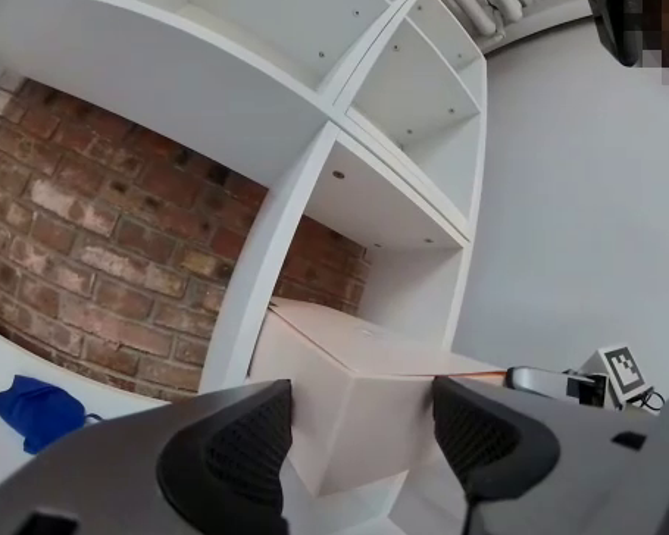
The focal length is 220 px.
Operator: the point at (290, 222) vs the point at (218, 227), which is further away
Robot: the point at (218, 227)
Operator: Let me know the depth of the point at (274, 149). In inches, please.
Robot: 10.3 inches
Operator: Compute the depth of the point at (340, 150) in camera coordinates. In inches, please.
Robot: 7.9 inches
